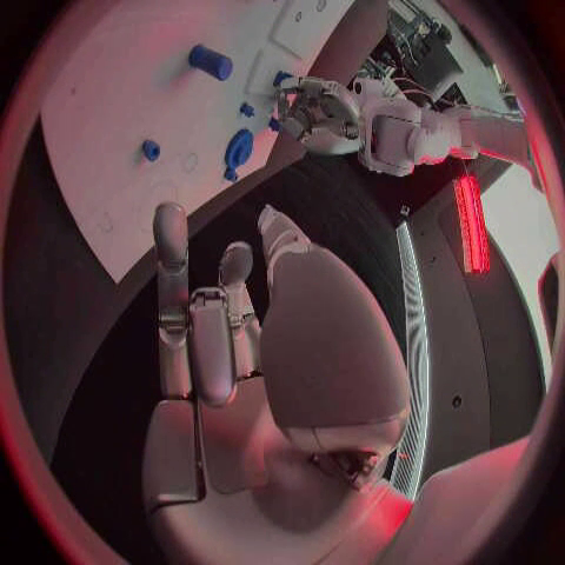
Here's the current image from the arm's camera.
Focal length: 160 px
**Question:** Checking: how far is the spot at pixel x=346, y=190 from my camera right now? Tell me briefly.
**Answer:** The distance between the lens and the spot at pixel x=346, y=190 is 1.73 m.

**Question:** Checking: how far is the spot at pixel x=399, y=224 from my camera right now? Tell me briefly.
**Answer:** The distance between the lens and the spot at pixel x=399, y=224 is 2.13 m.

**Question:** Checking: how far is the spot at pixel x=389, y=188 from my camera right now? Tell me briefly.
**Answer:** The distance between the lens and the spot at pixel x=389, y=188 is 2.04 m.

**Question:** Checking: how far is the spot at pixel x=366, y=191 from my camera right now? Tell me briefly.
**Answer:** The distance between the lens and the spot at pixel x=366, y=191 is 2.09 m.

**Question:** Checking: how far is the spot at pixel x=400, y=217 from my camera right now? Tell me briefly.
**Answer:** The distance between the lens and the spot at pixel x=400, y=217 is 2.10 m.

